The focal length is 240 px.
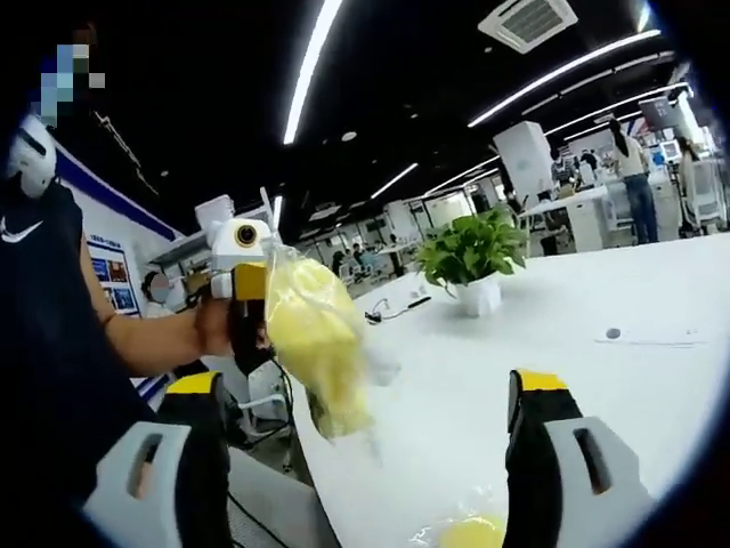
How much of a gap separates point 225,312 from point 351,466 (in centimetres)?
34.2

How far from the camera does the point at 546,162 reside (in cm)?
375.6

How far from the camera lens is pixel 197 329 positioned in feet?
0.78

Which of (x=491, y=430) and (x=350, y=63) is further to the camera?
(x=350, y=63)

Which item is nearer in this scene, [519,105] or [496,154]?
[519,105]

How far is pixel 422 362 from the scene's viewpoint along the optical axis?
60.2 cm

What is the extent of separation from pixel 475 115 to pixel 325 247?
15.059 ft

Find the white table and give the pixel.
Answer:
[570,331]

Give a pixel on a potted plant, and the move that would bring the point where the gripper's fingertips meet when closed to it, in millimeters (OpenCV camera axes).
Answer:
[473, 257], offset (284, -89, 488)

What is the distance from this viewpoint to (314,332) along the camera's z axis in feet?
0.29

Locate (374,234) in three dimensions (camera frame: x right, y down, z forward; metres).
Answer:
(0.205, -0.895, 6.075)

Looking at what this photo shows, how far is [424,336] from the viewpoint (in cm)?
74.9

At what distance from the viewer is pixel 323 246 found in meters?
6.04

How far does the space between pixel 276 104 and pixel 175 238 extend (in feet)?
7.99

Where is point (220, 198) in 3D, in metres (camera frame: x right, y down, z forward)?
(-1.522, -0.748, 2.096)

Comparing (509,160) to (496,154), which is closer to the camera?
(509,160)

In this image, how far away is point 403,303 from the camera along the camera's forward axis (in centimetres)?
119.4

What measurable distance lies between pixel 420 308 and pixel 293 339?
0.98m

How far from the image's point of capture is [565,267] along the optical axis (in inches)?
27.16

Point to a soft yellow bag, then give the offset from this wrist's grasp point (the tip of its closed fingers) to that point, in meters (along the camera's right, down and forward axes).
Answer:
(317, 348), offset (-0.030, -0.025, -0.040)
